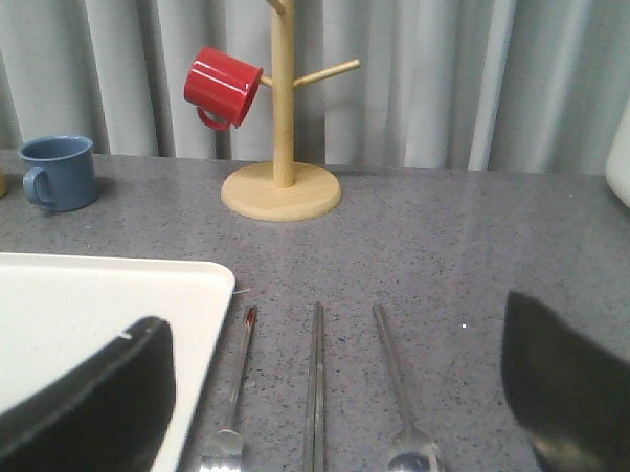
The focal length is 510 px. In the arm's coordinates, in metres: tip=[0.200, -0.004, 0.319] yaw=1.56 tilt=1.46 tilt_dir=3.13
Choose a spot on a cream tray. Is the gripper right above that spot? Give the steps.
Cream tray: at (95, 304)
Going straight down, the gripper lands: below the picture
Error right in the picture: about -0.209 m
Error up in the picture: about 0.269 m
Picture right, in the arm's axes = (cos(yaw), sin(yaw)) = (cos(1.56), sin(1.56)) = (0.011, 1.000)
Picture up, in the arm's axes = (-sin(yaw), cos(yaw)) = (-1.000, 0.011)
Move = error right * picture right + error up * picture up = -0.209 * (0.011, 1.000) + 0.269 * (-1.000, 0.011) = (-0.271, -0.206) m
Goal = tip + move = (0.200, -0.004) + (-0.271, -0.206) = (-0.071, -0.210) m
Distance to move = sqrt((-0.271)^2 + (-0.206)^2) = 0.340 m
Lined up (within 0.02 m)? 0.340 >= 0.02, so no
